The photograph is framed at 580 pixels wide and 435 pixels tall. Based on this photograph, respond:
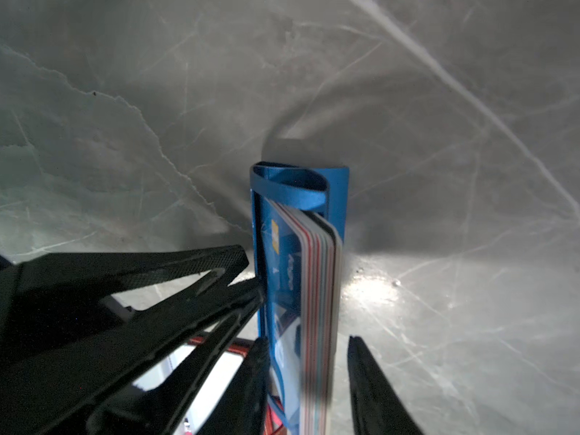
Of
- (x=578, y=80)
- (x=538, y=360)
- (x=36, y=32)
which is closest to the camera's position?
(x=578, y=80)

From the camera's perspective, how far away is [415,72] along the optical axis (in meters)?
0.090

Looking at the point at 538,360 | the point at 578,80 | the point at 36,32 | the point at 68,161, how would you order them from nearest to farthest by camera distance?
the point at 578,80, the point at 538,360, the point at 36,32, the point at 68,161

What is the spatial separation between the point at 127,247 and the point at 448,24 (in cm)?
21.1

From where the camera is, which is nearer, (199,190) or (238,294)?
(238,294)

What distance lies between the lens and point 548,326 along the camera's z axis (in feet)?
0.339

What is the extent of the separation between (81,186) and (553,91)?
0.250m

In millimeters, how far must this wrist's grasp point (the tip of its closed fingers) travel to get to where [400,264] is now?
59

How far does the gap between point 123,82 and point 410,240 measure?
6.57 inches

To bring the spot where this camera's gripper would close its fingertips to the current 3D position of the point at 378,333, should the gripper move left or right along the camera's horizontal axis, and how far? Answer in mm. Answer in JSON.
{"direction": "right", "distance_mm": 43}

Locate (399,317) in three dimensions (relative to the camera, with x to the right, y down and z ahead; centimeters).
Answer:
(5.8, 4.9, 12.6)

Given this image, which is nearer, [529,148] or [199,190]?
[529,148]

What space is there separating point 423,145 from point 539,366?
0.115m

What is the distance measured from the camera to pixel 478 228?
100 millimetres

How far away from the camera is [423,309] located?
120 millimetres

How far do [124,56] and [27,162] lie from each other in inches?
4.55

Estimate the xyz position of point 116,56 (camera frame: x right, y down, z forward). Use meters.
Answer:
(-0.090, -0.079, 0.131)

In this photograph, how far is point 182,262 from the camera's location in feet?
0.393

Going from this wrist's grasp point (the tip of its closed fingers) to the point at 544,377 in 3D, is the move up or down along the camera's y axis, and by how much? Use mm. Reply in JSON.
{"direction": "down", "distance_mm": 26}

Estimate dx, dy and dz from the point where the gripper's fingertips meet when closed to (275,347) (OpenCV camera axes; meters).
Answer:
(-0.012, 0.010, 0.022)

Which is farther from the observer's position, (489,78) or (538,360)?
(538,360)

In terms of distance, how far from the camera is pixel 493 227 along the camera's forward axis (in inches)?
3.87

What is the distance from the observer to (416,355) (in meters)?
0.130

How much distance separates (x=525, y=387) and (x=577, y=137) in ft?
0.373

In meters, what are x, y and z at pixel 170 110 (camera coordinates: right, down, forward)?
(-0.062, -0.053, 0.131)

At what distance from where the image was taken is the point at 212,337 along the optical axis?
0.407 ft

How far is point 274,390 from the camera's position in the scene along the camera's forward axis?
0.126 metres
